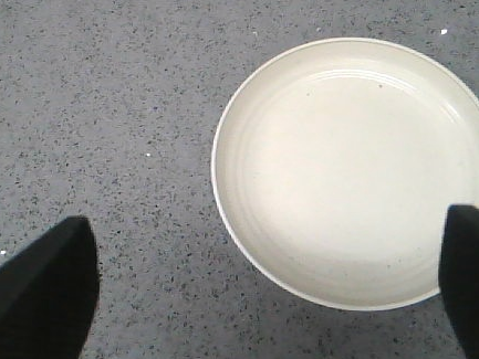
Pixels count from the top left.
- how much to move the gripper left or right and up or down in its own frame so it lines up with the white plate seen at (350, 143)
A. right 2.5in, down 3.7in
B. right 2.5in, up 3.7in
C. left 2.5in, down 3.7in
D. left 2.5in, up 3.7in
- A. right 2.5in, down 3.7in
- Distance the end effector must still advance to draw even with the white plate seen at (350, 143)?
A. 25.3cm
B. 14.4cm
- A. 25.3cm
